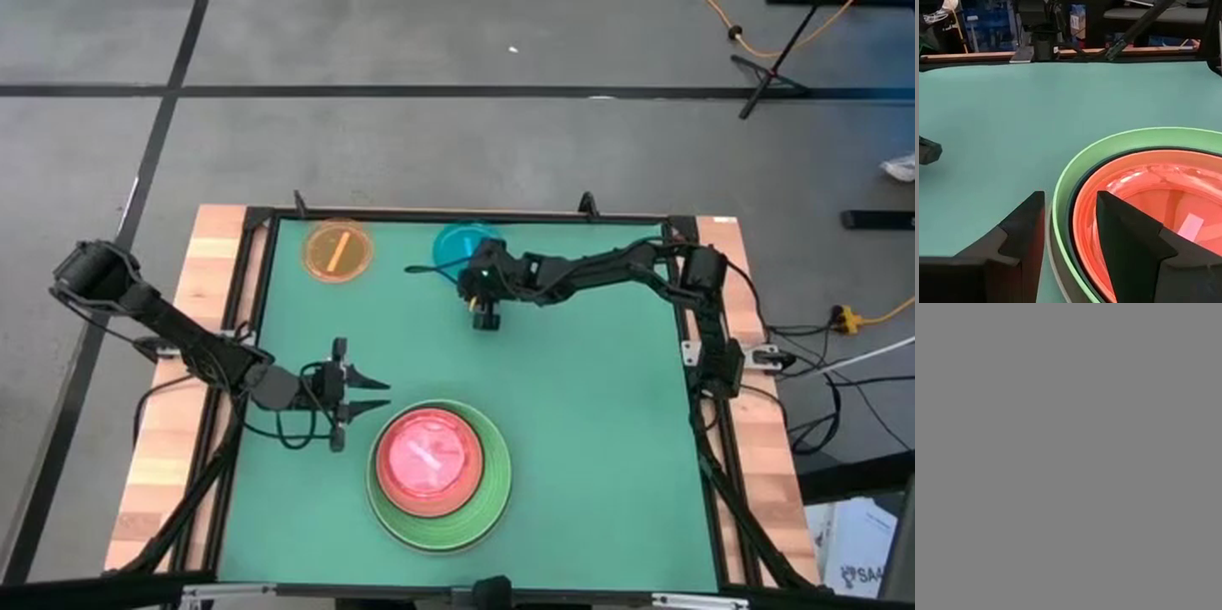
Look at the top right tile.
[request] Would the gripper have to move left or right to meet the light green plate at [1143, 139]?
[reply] right
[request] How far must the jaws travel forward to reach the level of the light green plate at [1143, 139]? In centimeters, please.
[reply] approximately 19.7 centimeters
